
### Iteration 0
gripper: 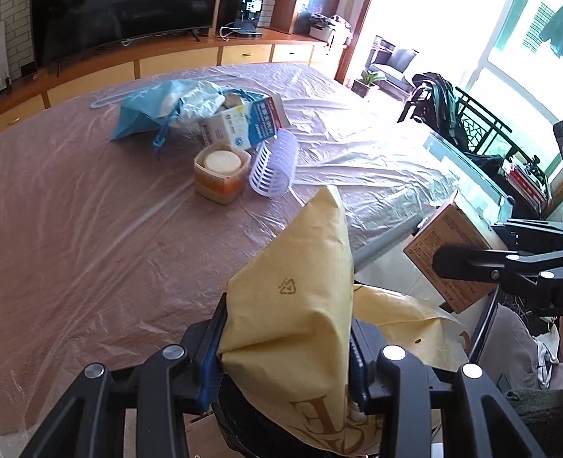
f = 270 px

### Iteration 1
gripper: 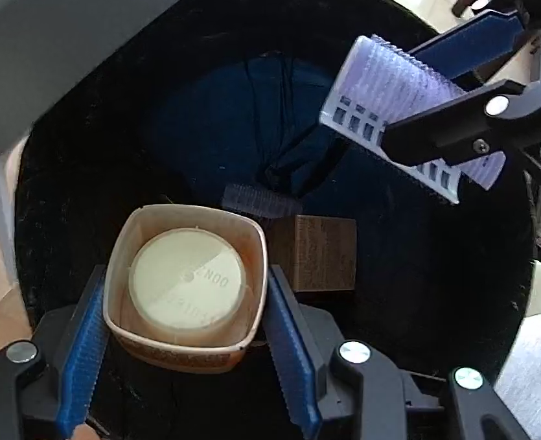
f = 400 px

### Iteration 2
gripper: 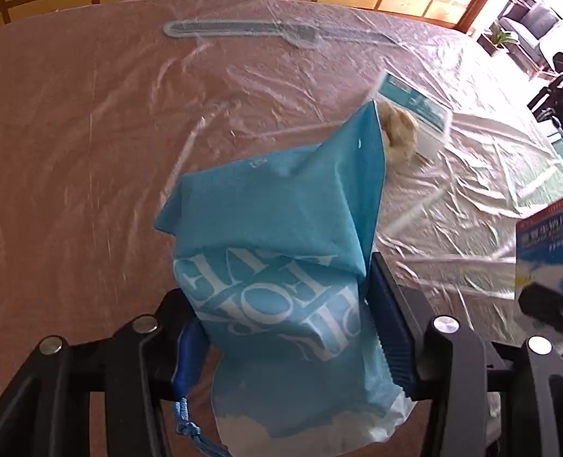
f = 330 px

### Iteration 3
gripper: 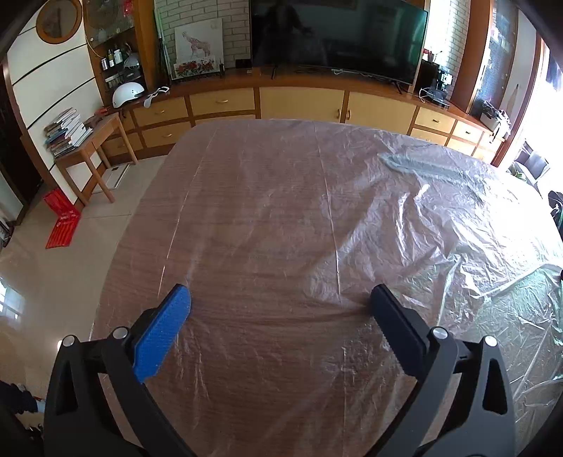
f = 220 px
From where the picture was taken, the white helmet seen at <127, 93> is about 1055 mm away.
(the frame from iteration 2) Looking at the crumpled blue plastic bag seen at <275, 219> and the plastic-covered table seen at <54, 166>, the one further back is the plastic-covered table.
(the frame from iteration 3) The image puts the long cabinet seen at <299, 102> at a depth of 1232 mm.
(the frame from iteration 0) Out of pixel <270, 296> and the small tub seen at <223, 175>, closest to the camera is pixel <270, 296>.
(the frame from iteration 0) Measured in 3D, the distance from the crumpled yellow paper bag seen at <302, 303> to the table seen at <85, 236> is 201 mm.
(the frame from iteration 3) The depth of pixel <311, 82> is 1117 mm.
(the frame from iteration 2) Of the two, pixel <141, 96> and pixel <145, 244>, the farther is pixel <141, 96>.
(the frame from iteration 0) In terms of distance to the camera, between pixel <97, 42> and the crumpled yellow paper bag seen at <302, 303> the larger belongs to pixel <97, 42>.
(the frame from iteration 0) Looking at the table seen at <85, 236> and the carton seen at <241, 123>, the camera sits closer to the table.
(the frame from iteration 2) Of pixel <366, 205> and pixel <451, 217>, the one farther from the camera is pixel <451, 217>.
